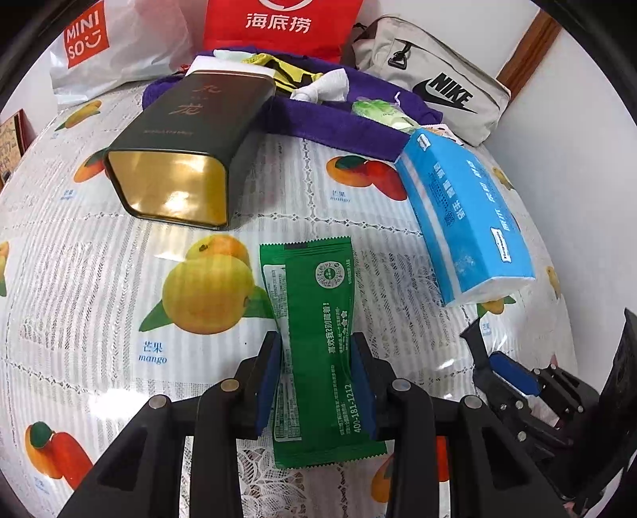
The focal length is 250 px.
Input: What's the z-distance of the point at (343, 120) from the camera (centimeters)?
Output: 19cm
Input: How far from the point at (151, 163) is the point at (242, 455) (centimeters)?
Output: 15cm
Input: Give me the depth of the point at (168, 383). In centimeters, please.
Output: 10cm
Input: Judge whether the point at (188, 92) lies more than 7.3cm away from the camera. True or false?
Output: True
